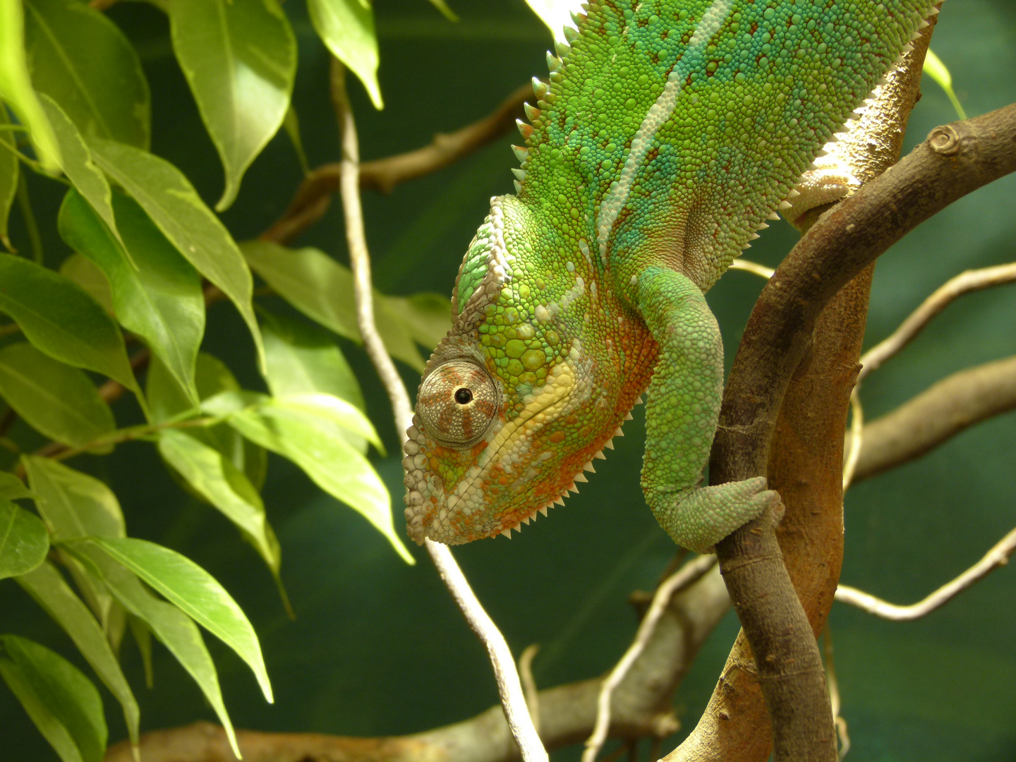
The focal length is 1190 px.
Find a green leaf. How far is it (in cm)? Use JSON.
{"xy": [183, 221], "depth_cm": 20.3}
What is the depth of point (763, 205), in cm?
17.9
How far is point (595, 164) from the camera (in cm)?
17.5
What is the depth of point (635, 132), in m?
0.17
